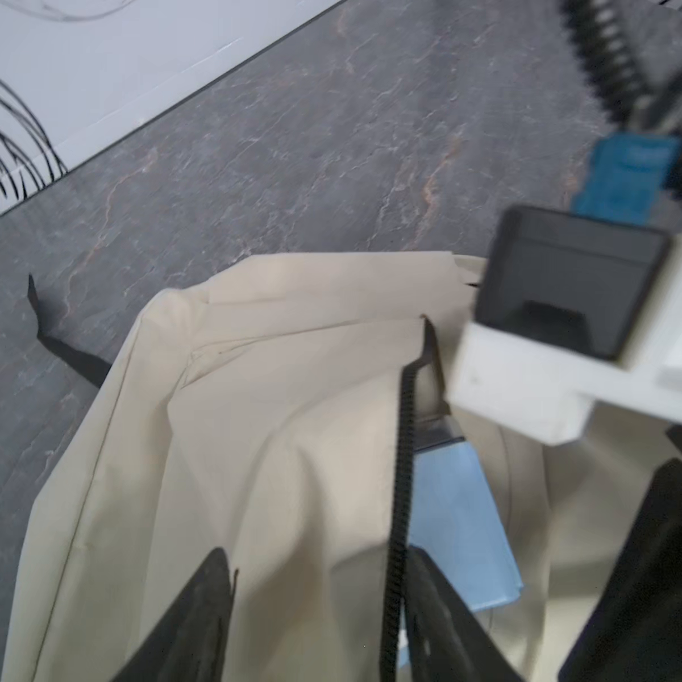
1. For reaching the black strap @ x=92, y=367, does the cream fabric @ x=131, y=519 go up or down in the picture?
Up
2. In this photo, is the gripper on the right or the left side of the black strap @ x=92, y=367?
Right
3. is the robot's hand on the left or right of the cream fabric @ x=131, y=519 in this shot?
Right
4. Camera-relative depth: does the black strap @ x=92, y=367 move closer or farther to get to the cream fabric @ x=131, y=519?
Closer
